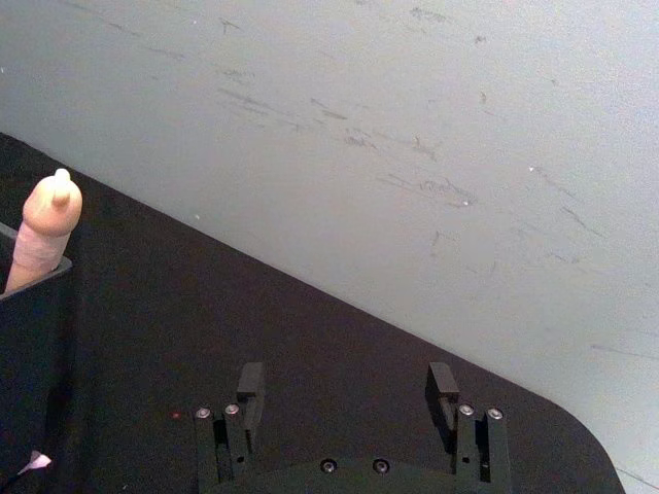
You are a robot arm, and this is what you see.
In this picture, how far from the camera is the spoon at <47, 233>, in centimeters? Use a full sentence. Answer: From the lens, the spoon at <47, 233> is about 14.1 cm away.
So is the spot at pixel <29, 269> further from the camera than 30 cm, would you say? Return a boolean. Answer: False
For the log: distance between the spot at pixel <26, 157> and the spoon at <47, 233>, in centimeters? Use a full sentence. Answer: Measured point to point, the spot at pixel <26, 157> and the spoon at <47, 233> are 41.7 cm apart.
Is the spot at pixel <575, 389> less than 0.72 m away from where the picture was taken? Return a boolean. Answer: True
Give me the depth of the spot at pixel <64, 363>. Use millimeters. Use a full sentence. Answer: The spot at pixel <64, 363> lies at roughly 264 mm from the camera.
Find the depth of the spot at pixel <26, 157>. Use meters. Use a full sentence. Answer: From where the picture was taken, the spot at pixel <26, 157> is about 0.462 m away.
